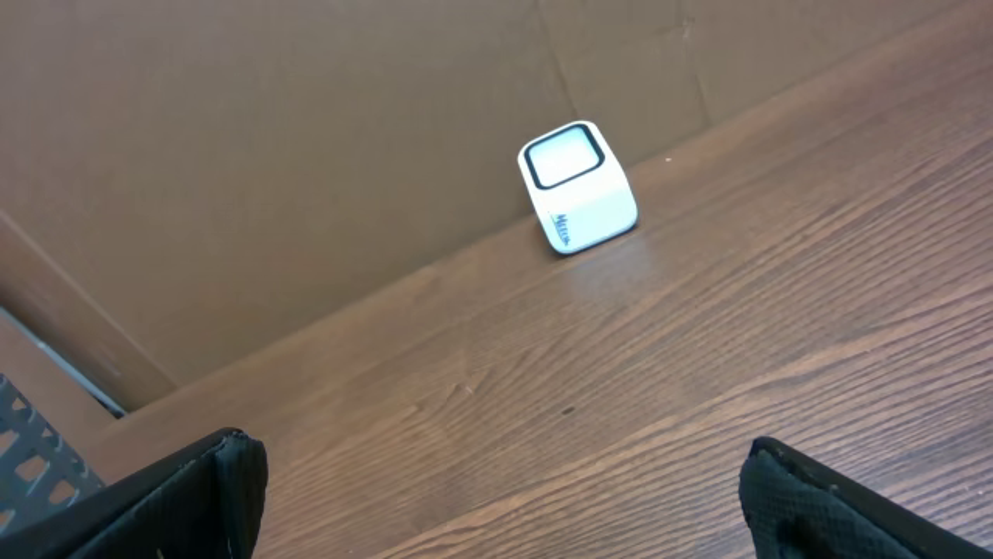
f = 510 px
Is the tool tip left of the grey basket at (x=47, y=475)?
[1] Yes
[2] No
[2]
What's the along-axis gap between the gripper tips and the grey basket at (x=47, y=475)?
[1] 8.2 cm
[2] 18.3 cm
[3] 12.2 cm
[3]
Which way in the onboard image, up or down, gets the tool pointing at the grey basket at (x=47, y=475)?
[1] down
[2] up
[1]
